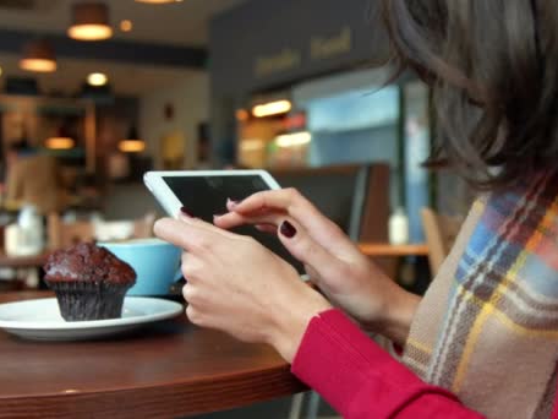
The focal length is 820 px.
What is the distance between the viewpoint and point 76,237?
4345 millimetres

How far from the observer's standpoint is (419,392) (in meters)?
0.77

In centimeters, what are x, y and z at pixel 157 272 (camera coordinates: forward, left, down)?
(130, 19, 10)

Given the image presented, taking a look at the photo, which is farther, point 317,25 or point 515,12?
point 317,25

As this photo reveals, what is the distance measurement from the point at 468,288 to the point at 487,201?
9 centimetres

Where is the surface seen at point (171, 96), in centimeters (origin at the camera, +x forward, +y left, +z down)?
(1350, 176, -186)

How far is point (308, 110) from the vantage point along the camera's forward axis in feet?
25.7

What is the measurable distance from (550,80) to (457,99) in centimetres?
10

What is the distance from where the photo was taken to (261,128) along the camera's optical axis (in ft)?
28.9

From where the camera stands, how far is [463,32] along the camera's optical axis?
2.46 ft

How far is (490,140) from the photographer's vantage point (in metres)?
0.77

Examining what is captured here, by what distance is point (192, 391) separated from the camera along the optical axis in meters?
0.80

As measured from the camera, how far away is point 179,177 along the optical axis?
3.45ft

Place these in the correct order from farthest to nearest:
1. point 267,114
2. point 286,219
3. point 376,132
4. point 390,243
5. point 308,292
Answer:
point 267,114, point 376,132, point 390,243, point 286,219, point 308,292

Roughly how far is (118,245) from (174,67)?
9902 mm

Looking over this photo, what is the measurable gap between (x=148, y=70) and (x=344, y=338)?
11.1m

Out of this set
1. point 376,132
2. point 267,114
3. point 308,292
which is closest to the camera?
point 308,292

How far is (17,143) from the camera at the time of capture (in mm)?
13589

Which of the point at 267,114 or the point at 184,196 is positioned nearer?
the point at 184,196

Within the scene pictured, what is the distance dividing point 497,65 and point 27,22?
9598 mm

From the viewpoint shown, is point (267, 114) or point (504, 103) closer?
point (504, 103)

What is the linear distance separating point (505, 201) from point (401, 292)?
34cm

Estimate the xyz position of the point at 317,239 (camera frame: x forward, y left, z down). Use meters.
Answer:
(1.10, -0.05, 0.04)
